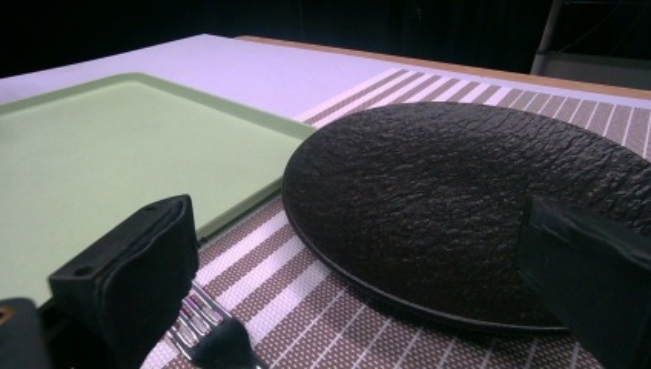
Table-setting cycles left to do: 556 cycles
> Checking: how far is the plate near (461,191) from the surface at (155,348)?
177 mm
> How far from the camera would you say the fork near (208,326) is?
144 mm
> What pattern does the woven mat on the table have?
Stripes
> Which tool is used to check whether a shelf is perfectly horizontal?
A spirit level
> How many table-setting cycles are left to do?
556 cycles
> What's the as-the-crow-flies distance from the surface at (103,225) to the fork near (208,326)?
115 mm
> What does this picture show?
A robot gripper's view of a table with a round black plate, a pale green tray and a fork on a striped placemat.
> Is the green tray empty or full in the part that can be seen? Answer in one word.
Empty
